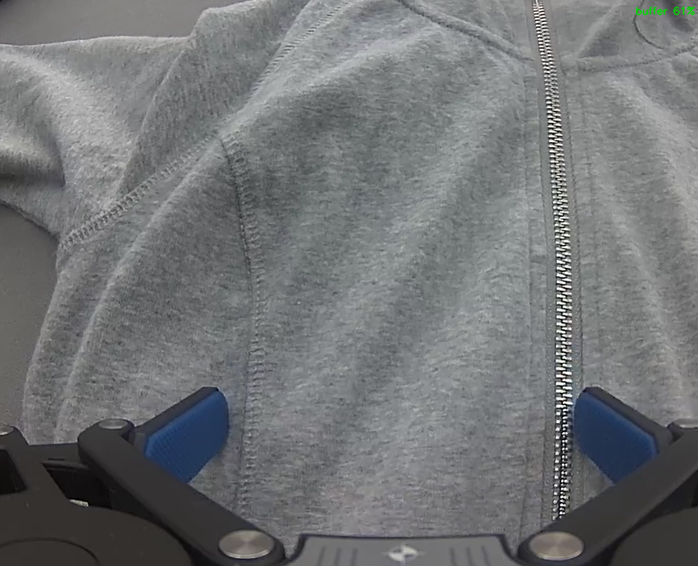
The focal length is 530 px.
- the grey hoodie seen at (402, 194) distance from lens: 0.177m
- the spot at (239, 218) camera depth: 0.169m
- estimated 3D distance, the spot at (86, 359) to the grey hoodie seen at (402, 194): 0.116m
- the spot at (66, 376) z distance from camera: 0.149m
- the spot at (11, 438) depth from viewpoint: 0.083m
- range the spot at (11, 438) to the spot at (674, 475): 0.119m
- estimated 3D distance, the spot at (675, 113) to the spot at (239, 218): 0.186m
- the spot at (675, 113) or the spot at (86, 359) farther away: the spot at (675, 113)
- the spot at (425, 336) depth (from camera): 0.156m
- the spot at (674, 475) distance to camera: 0.068m
